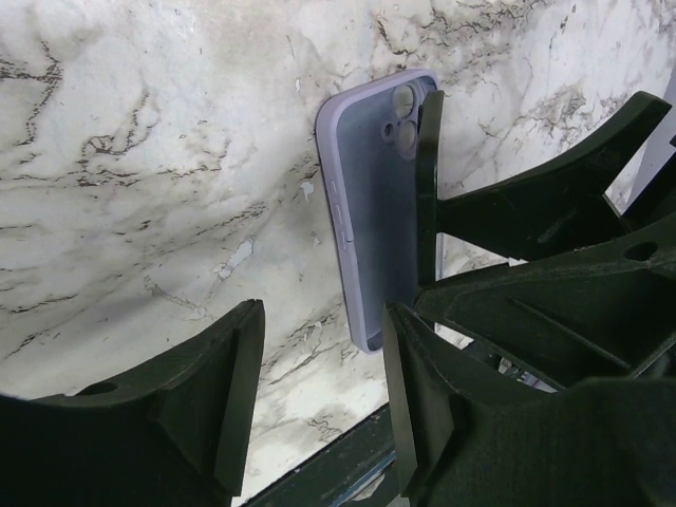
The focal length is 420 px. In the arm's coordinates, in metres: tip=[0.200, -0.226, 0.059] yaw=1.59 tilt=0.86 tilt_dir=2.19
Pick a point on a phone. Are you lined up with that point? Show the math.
Phone: at (367, 124)
Spot straight below the gripper: (251, 269)
Offset right in the image: about 0.062 m
Offset up in the image: about 0.057 m
Image right, in the arm's axes = (cos(yaw), sin(yaw)) = (cos(1.59), sin(1.59)) = (-0.019, 1.000)
Image up, in the arm's axes = (-sin(yaw), cos(yaw)) = (-1.000, -0.019)
Move = offset right * image right + offset up * image up = 0.062 * (-0.019, 1.000) + 0.057 * (-1.000, -0.019) = (-0.058, 0.061) m
New position = tip + move = (0.200, -0.226) + (-0.058, 0.061) = (0.142, -0.165) m
Length of the move = sqrt((-0.058)^2 + 0.061^2) = 0.084 m
Lined up (within 0.02 m)? 0.084 >= 0.02, so no
